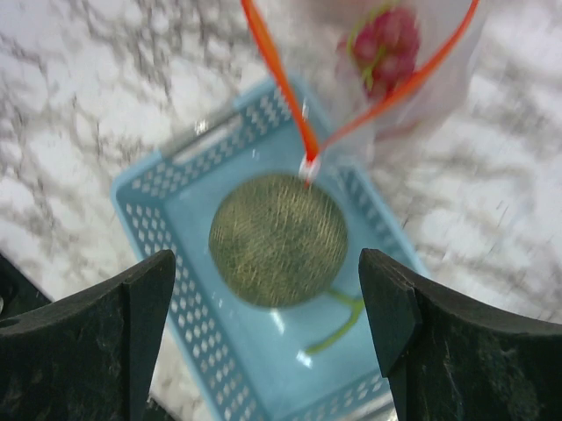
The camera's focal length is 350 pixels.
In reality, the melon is 4.2 inches wide.
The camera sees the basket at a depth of 15.3 inches.
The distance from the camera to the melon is 10.1 inches.
